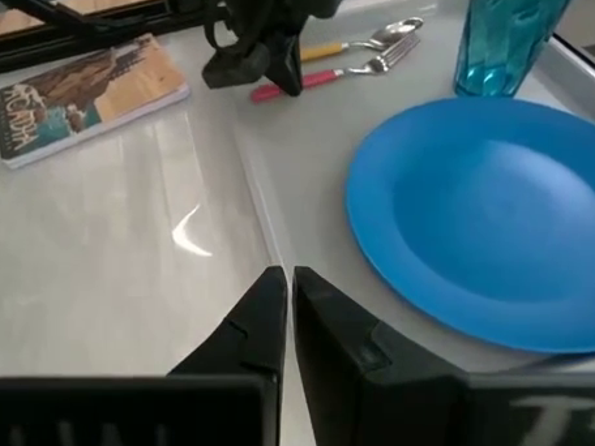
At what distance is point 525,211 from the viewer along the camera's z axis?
0.367 m

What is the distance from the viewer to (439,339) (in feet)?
1.023

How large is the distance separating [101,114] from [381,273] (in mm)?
351

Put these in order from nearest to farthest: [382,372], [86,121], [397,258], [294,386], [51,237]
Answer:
[382,372], [294,386], [397,258], [51,237], [86,121]

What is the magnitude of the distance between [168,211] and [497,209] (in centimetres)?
28.4

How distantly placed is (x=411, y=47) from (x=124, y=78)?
0.342 m

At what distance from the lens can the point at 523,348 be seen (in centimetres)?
28.4

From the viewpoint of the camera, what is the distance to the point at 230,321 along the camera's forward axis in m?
0.075

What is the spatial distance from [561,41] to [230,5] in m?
0.347

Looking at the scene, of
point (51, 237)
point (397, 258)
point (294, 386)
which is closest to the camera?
point (294, 386)

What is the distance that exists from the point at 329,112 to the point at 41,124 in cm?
32.3

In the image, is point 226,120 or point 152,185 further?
point 226,120

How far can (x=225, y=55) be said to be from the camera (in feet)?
1.184

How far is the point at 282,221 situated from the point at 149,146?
0.176m

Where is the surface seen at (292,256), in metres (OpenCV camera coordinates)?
(-0.005, 0.027, 0.354)

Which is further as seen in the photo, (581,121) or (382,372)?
(581,121)

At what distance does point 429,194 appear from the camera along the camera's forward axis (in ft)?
1.245

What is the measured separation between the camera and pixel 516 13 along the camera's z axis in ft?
1.219

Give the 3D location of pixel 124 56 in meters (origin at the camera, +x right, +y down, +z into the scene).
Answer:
(-0.221, -0.212, 0.520)

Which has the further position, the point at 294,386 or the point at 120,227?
the point at 120,227

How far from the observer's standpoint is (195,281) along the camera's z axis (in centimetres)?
34.5

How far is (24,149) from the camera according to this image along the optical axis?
0.429 m

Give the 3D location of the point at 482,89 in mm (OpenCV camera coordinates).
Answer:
(180, -132, 435)
